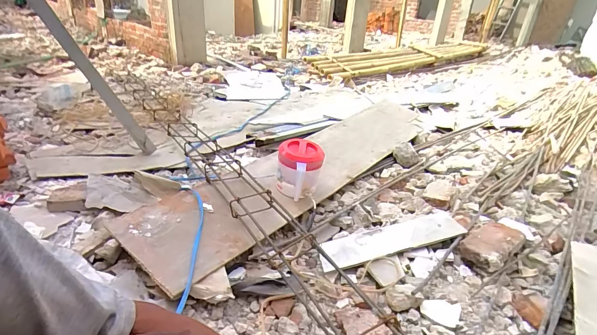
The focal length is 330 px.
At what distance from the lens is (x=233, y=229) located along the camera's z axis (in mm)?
861

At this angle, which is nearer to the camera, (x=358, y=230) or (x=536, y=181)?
(x=358, y=230)

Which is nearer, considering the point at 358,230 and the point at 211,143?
the point at 358,230

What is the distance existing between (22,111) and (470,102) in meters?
2.645

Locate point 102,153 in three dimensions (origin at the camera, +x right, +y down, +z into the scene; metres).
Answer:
(-0.733, -0.051, 1.251)

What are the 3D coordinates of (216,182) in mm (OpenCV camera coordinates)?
(-245, 46, 1004)

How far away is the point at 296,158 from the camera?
3.160ft

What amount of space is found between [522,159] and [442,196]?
27.73 inches

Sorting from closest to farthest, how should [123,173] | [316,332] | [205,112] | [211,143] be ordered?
1. [316,332]
2. [123,173]
3. [211,143]
4. [205,112]

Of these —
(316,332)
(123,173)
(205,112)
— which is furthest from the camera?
(205,112)

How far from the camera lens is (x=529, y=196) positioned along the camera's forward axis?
1235 mm

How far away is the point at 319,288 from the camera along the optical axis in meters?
0.800

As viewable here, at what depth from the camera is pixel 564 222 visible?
3.493 ft

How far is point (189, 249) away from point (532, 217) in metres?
1.089

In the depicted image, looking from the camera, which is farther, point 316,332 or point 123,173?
point 123,173

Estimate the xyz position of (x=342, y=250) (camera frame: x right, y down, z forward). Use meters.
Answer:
(0.117, 0.221, 0.891)

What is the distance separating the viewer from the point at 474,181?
4.146ft

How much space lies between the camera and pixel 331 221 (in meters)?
1.002

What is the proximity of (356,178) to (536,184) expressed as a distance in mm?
706

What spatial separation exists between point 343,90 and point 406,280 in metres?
1.579

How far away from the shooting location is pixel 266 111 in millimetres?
1728

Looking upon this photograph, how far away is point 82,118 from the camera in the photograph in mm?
1484

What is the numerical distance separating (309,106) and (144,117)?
84.6 cm
